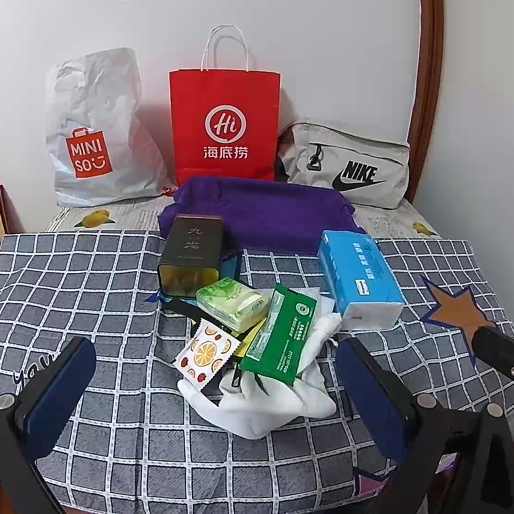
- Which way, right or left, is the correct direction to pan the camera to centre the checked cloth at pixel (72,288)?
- Left
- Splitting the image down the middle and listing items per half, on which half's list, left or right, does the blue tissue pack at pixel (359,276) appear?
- Right
